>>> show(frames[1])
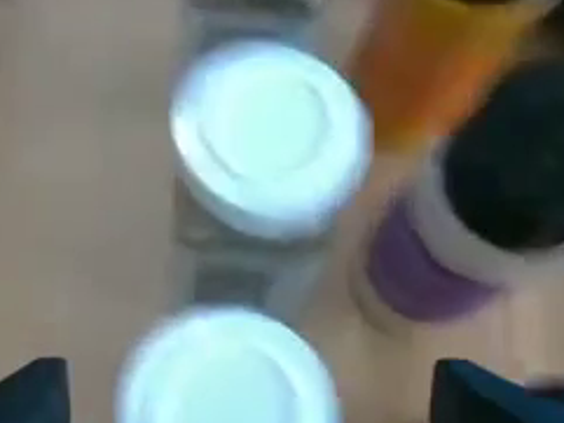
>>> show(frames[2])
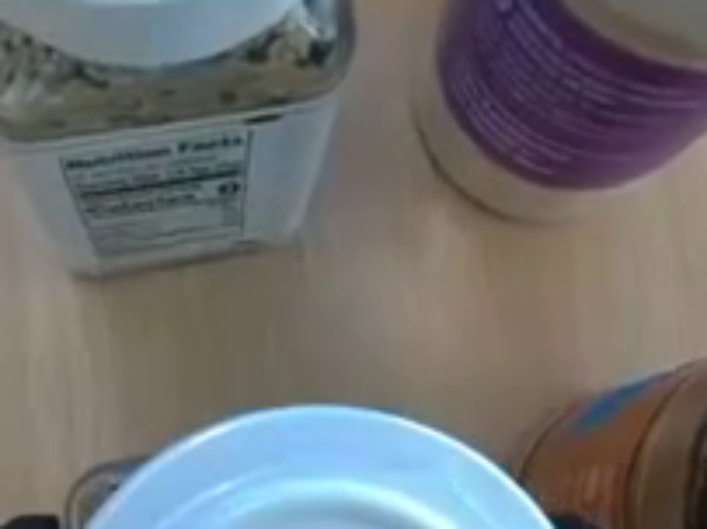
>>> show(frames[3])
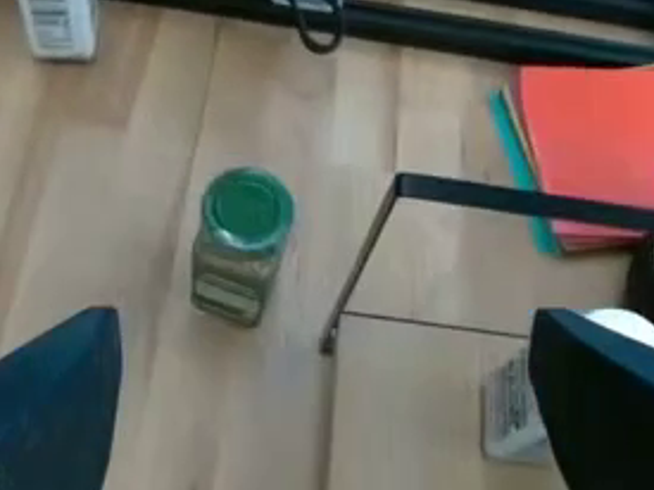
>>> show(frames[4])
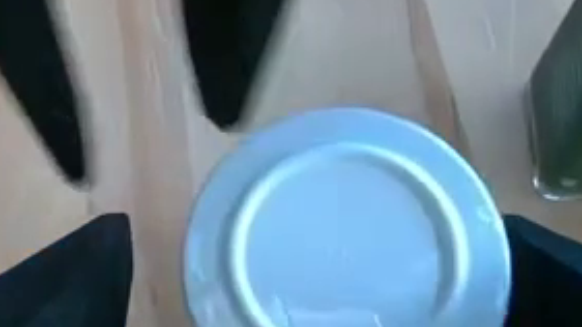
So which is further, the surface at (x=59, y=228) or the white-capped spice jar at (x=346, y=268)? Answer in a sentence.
Of the surface at (x=59, y=228) and the white-capped spice jar at (x=346, y=268), the more distant from the viewpoint is the surface at (x=59, y=228).
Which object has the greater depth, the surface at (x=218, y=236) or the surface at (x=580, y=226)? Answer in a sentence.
Out of the surface at (x=218, y=236) and the surface at (x=580, y=226), the one further from the camera is the surface at (x=580, y=226).
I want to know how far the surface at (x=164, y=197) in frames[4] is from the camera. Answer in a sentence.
From the lens, the surface at (x=164, y=197) in frames[4] is about 0.210m away.
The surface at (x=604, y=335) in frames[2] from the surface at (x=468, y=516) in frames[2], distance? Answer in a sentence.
The distance from the surface at (x=604, y=335) in frames[2] to the surface at (x=468, y=516) in frames[2] is 0.125m.
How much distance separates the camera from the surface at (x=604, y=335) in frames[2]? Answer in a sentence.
The distance from the camera to the surface at (x=604, y=335) in frames[2] is 0.204m.
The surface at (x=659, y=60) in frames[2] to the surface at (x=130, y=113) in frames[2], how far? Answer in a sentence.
The distance of the surface at (x=659, y=60) in frames[2] from the surface at (x=130, y=113) in frames[2] is about 0.062m.
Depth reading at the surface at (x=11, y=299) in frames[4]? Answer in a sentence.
The camera is separated from the surface at (x=11, y=299) in frames[4] by 0.074m.
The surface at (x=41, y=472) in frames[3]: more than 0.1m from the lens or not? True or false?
false
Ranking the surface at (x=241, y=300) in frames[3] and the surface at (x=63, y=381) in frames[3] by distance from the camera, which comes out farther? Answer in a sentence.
Of the surface at (x=241, y=300) in frames[3] and the surface at (x=63, y=381) in frames[3], the more distant from the viewpoint is the surface at (x=241, y=300) in frames[3].
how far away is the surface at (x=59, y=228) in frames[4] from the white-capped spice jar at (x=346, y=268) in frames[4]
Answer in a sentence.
The distance from the white-capped spice jar at (x=346, y=268) in frames[4] to the surface at (x=59, y=228) in frames[4] is 0.141m.
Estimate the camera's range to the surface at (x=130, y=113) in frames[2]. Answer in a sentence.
The camera's distance to the surface at (x=130, y=113) in frames[2] comes out to 0.123m.
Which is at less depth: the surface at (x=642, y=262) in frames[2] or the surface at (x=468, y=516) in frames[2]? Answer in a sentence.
Of the surface at (x=642, y=262) in frames[2] and the surface at (x=468, y=516) in frames[2], the one in front from the camera's view is the surface at (x=468, y=516) in frames[2].
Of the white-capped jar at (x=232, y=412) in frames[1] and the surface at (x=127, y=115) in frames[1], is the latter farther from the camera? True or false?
true
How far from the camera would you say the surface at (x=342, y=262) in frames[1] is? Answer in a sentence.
The range from the camera to the surface at (x=342, y=262) in frames[1] is 0.287m.
